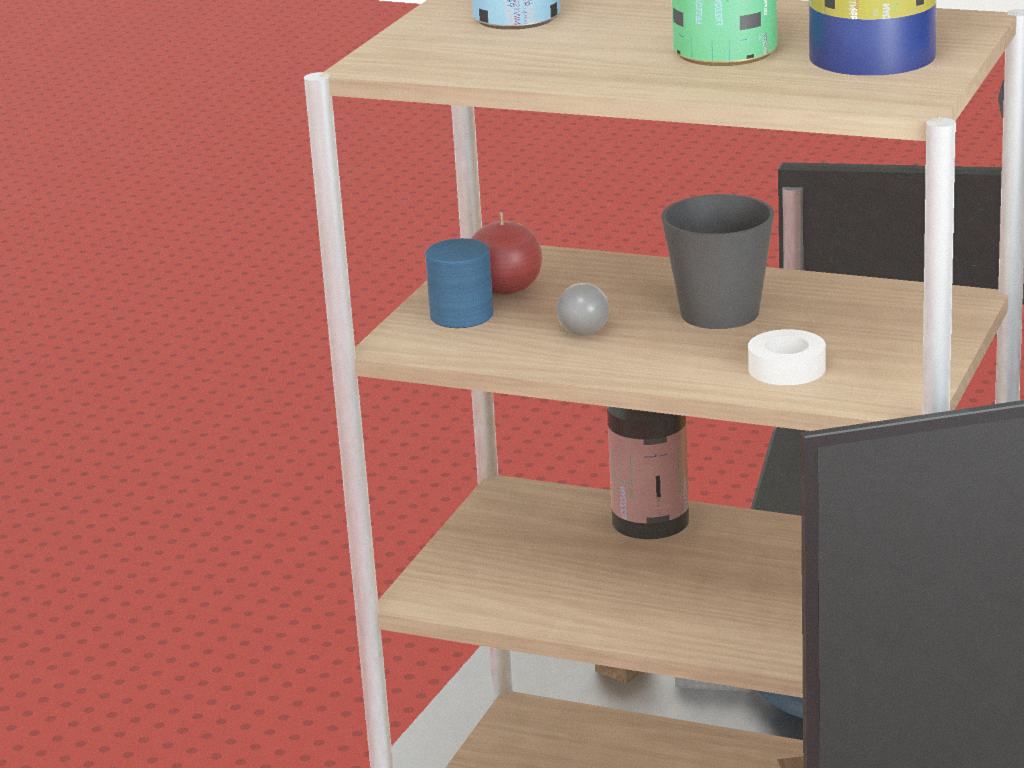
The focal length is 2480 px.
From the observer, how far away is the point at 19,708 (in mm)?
3844

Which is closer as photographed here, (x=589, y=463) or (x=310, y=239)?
(x=589, y=463)

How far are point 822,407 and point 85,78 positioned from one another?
5284mm

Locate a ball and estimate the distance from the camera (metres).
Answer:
(582,309), 1.848 metres

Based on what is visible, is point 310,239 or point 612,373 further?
point 310,239

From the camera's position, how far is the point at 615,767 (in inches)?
83.85

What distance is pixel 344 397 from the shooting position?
73.41 inches

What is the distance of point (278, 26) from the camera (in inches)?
279.95

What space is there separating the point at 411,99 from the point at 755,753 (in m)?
0.708

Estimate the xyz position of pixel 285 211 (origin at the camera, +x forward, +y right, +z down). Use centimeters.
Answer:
(575.0, -52.5, -40.0)

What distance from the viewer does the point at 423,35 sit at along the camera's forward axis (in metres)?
1.844

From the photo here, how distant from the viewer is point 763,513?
206.6 centimetres

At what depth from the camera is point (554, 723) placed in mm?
2198

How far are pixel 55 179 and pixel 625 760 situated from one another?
4.166 meters

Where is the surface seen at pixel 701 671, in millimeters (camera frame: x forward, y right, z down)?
(1856, 142, 215)

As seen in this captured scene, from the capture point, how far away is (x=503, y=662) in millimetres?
2231

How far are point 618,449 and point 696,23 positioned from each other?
1.381 ft

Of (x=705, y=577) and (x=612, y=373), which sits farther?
(x=705, y=577)
